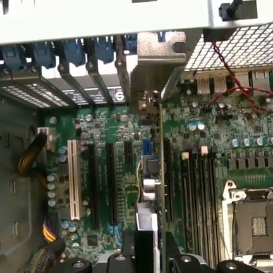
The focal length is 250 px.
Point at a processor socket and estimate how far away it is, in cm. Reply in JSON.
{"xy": [259, 224], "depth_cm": 26.8}
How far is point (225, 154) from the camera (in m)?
0.275
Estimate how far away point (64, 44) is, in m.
0.162
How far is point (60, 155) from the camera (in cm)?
28.0
